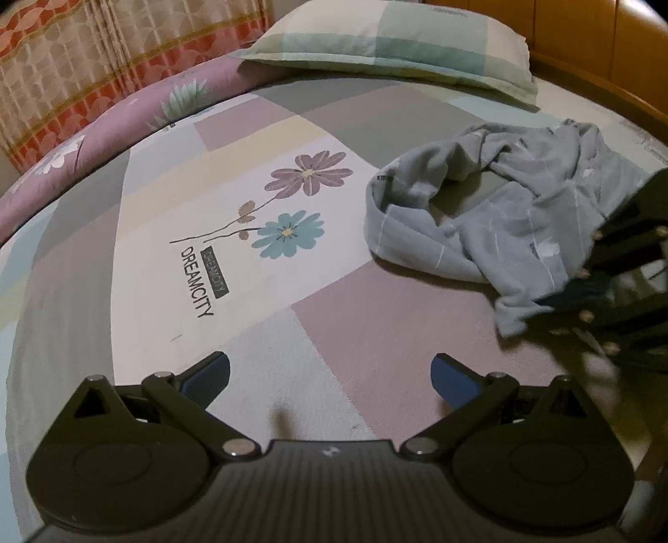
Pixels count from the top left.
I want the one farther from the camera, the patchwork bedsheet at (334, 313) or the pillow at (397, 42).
the pillow
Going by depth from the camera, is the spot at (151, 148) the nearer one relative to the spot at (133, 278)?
no
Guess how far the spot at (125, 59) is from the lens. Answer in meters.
1.328 m
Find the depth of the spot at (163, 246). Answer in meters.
0.323 m
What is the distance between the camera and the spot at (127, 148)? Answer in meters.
0.615 m
